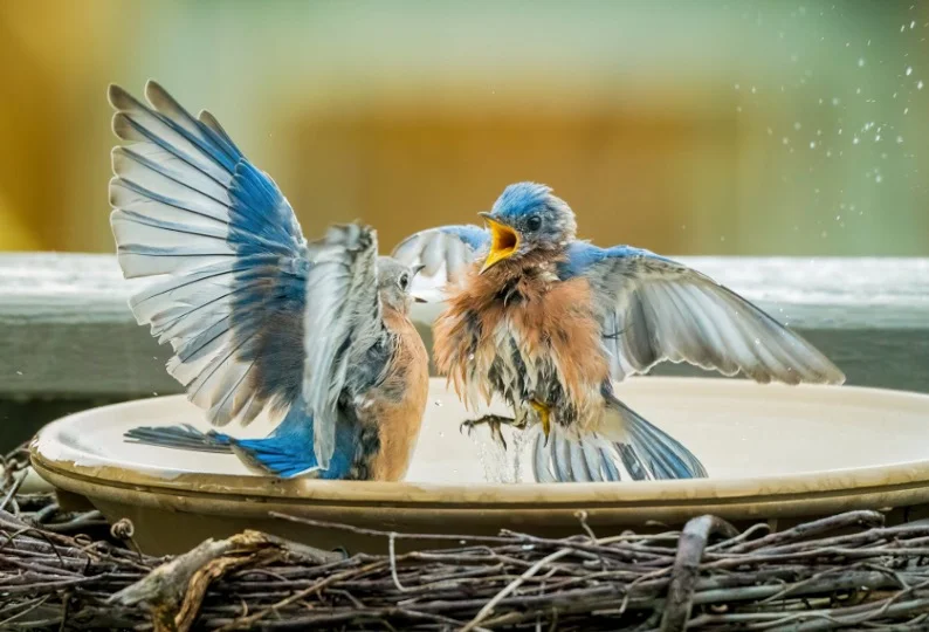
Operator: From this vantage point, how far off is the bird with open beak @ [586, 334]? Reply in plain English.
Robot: Looks like 63.5 cm.
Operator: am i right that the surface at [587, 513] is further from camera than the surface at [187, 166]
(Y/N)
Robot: N
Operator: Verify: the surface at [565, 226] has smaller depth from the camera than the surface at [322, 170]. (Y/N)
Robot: Y
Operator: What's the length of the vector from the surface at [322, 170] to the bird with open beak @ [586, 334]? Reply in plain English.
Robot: ~21.3 cm
